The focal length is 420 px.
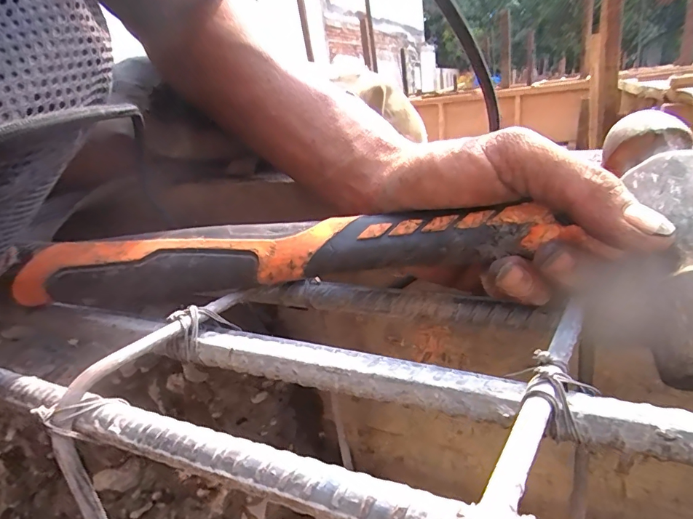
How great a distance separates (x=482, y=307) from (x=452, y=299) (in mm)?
15

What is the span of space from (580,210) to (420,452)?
0.829 ft

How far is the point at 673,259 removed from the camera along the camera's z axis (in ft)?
0.470

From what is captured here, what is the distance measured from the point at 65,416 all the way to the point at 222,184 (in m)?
0.212

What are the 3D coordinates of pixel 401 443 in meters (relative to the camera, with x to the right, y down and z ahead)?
(0.045, 0.149, 0.341)

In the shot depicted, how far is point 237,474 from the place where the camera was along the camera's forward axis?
0.129 m

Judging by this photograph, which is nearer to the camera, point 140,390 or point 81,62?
point 81,62

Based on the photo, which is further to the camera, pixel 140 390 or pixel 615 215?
pixel 140 390

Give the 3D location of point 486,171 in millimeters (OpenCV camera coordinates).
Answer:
(57, -35, 167)

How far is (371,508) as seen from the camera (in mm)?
108

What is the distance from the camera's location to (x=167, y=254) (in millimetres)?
221

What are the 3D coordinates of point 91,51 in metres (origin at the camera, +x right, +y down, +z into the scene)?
(-0.099, -0.082, 0.172)

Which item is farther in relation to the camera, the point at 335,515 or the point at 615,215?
the point at 615,215

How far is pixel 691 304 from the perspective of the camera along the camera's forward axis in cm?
13.1

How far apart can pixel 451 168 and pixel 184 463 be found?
0.477 ft

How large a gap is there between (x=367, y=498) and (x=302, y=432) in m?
0.271

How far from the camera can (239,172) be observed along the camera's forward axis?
0.341m

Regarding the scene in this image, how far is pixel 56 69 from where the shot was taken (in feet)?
0.526

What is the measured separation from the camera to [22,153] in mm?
156

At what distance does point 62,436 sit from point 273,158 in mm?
174

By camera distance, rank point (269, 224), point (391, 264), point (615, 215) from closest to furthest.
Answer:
point (615, 215) < point (391, 264) < point (269, 224)

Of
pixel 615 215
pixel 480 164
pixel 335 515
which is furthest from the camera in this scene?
pixel 480 164

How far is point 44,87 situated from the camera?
0.157m
